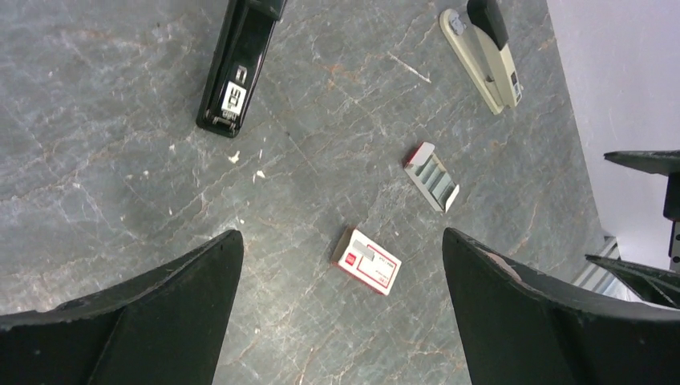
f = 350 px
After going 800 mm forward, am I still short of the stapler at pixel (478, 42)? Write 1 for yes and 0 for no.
0
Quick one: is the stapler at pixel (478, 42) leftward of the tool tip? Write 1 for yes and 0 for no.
0
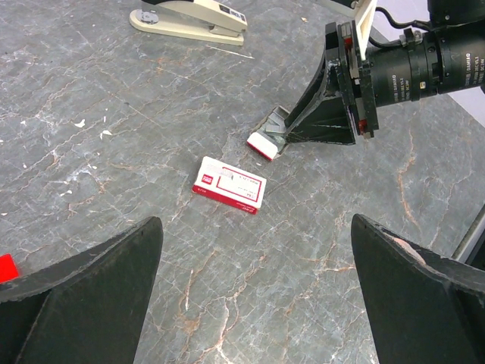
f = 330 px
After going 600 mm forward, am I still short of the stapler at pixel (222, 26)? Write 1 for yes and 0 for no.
0
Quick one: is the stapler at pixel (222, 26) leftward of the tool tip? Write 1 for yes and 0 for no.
1
